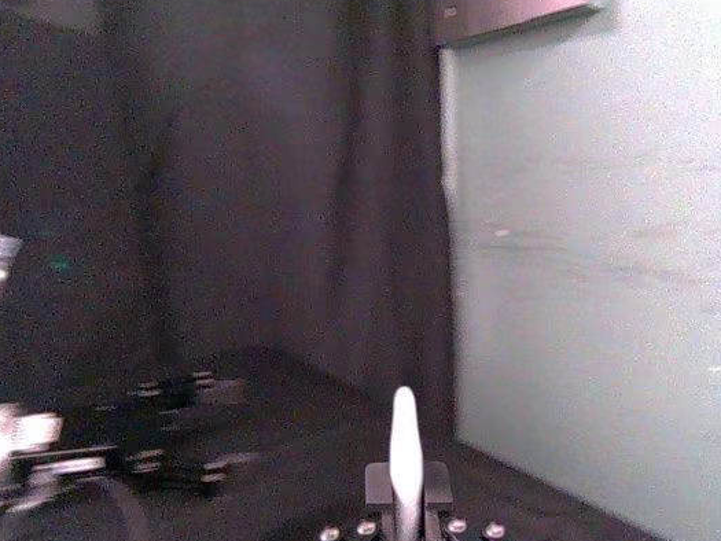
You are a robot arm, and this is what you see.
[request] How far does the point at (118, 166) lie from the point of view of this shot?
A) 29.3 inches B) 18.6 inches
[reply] A) 29.3 inches
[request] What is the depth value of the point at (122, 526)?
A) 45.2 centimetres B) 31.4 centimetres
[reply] A) 45.2 centimetres
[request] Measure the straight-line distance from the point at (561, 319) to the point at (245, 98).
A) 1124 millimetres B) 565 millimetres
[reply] B) 565 millimetres
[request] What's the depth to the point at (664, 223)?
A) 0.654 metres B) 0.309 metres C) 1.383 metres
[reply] A) 0.654 metres
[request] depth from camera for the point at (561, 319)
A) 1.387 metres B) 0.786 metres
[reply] B) 0.786 metres
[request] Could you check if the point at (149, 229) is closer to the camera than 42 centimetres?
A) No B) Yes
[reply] A) No
